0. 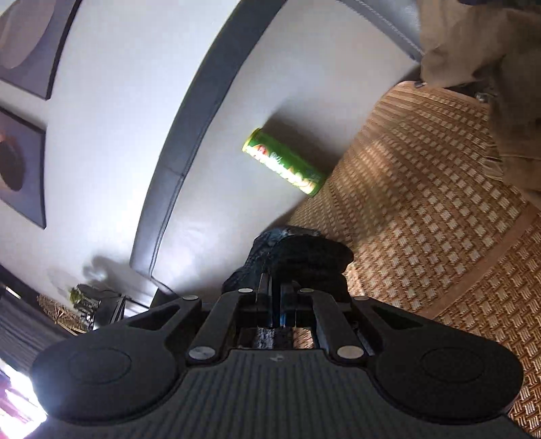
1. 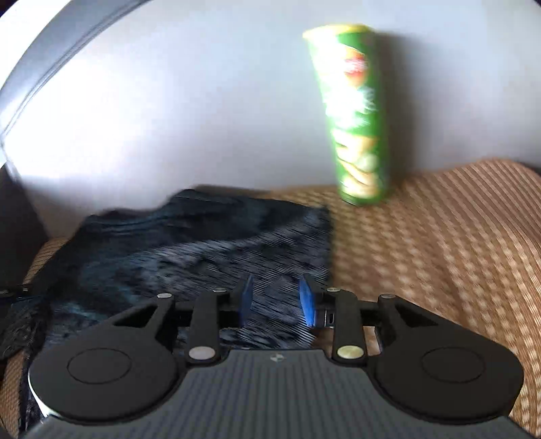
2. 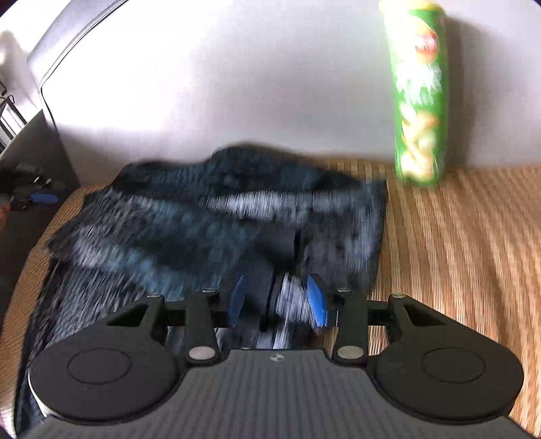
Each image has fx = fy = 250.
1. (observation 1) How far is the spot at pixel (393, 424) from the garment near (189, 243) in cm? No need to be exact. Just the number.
29
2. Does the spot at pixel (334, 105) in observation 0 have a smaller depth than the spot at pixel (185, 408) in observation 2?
No.
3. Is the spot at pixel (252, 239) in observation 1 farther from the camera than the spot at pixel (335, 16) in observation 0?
No.
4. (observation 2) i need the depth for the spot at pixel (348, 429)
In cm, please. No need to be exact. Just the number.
3
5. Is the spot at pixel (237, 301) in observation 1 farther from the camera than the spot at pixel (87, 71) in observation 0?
No.
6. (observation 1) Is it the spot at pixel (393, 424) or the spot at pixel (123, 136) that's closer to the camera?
spot at pixel (393, 424)
